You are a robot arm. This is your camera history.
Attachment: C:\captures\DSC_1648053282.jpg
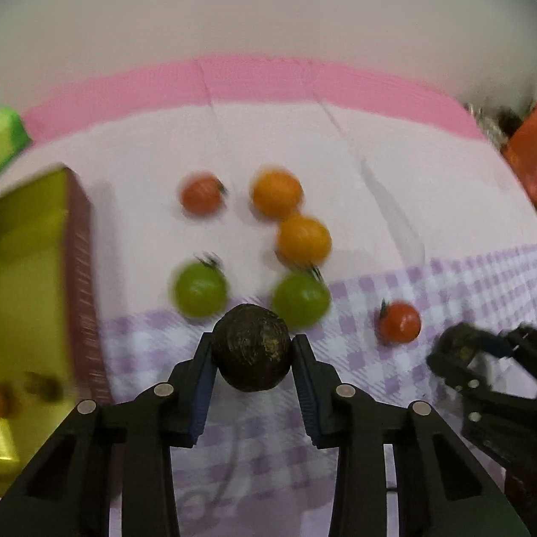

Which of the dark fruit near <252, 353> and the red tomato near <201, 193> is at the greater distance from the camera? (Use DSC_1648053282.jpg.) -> the red tomato
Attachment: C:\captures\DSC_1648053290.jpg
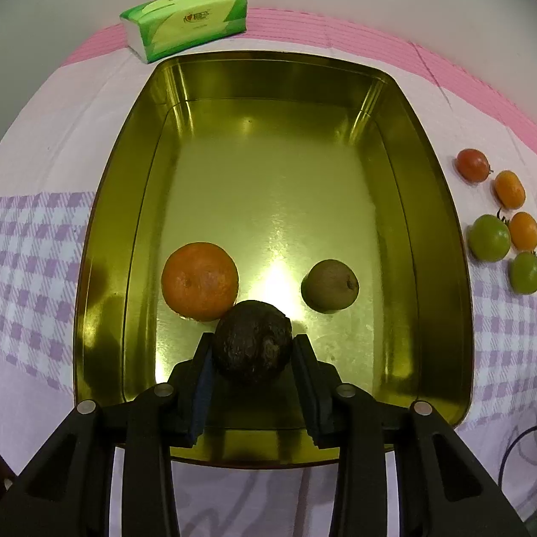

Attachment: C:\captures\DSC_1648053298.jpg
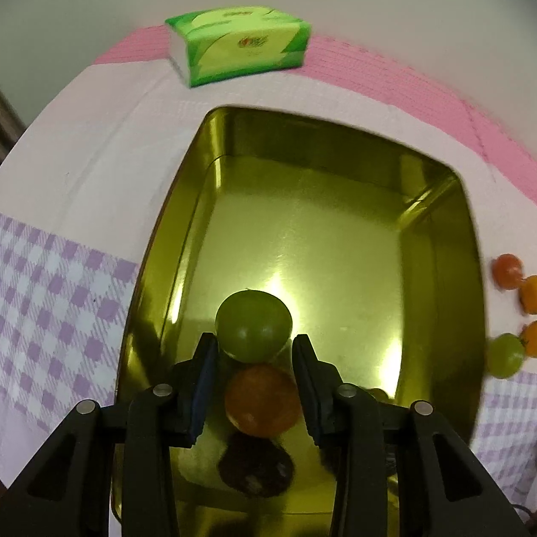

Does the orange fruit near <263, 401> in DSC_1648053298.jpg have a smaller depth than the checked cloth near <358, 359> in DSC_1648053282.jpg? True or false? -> true
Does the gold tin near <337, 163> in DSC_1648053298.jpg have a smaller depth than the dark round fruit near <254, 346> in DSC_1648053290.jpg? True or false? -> false
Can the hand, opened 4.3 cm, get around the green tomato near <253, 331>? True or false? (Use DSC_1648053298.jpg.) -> true
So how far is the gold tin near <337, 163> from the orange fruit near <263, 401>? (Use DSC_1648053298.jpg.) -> approx. 15.5 cm
